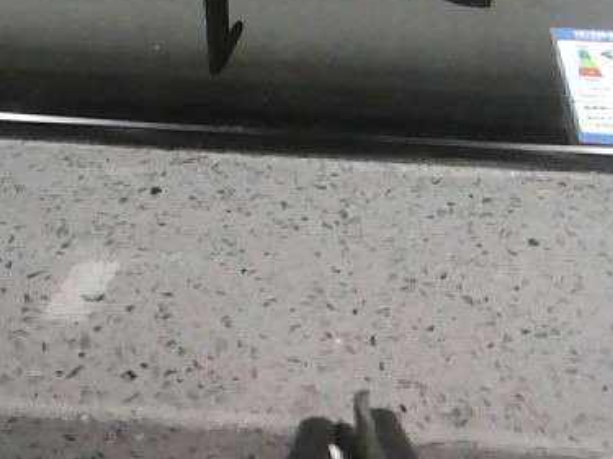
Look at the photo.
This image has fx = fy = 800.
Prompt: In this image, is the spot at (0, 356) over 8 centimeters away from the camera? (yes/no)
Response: Yes

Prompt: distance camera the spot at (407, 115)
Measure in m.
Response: Its depth is about 0.223 meters.

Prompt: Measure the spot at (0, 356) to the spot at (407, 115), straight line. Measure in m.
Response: ~0.122 meters

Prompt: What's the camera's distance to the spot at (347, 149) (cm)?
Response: Depth: 21.7 centimeters.

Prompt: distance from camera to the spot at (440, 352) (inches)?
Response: 6.4 inches.

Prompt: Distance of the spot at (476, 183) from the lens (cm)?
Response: Maybe 20.8 centimeters.

